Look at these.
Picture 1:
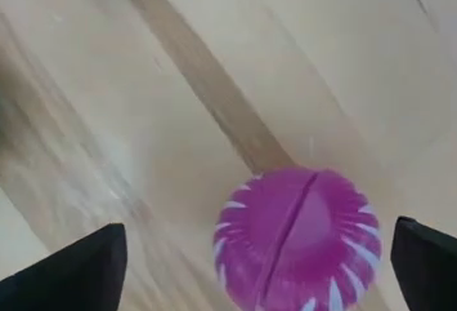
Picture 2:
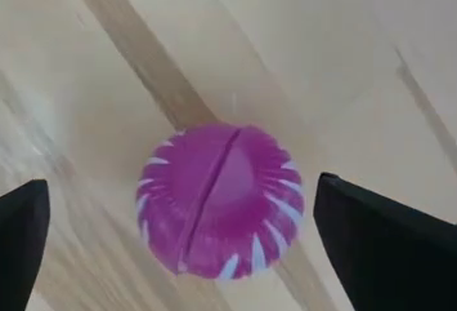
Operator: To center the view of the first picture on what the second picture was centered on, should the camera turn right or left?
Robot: right
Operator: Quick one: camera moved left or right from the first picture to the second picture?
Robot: right
